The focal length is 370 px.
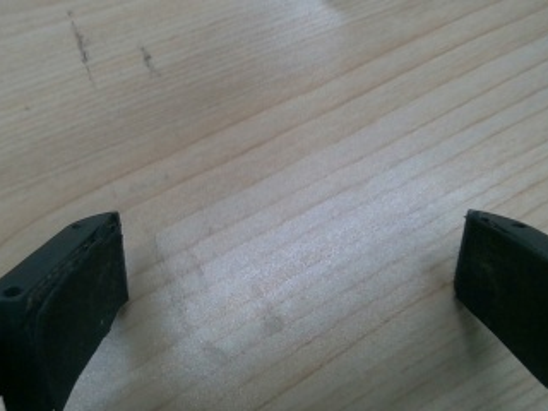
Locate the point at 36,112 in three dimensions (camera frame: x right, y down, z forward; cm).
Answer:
(-8.1, -3.2, 12.2)

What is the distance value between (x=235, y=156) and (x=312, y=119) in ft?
0.09

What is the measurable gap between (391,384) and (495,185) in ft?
0.21

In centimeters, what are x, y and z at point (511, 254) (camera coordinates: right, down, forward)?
(4.5, 0.9, 7.4)

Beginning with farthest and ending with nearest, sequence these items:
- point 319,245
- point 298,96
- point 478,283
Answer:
point 298,96 > point 319,245 > point 478,283

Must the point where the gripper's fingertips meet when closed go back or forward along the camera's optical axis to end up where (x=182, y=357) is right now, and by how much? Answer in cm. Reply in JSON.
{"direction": "back", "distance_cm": 2.1}

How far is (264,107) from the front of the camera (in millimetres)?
123

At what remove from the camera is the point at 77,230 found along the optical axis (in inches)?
2.91

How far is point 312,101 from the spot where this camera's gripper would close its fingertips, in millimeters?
44

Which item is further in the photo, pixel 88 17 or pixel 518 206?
pixel 88 17

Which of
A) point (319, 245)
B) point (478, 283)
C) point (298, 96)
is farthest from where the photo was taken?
point (298, 96)

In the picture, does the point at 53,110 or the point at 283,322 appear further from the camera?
the point at 53,110

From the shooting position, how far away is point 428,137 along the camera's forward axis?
12.0cm

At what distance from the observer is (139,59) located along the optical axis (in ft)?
0.43

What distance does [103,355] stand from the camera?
92 millimetres

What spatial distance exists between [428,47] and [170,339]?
0.422 feet

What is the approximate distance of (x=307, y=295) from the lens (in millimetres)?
99

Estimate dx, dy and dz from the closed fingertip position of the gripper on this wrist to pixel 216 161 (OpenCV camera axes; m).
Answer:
(-0.020, -0.021, 0.001)

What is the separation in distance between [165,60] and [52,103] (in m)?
0.04

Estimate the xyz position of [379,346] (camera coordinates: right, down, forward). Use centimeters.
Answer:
(2.6, 3.5, 9.5)

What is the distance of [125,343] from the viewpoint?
0.306 feet

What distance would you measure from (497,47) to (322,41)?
0.06 m

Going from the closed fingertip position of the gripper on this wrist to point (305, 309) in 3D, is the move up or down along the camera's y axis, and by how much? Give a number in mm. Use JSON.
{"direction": "down", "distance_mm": 20}

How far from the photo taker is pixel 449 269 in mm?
103

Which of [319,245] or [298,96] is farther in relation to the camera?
[298,96]

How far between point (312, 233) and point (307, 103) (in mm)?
45

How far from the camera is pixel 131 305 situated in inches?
3.83
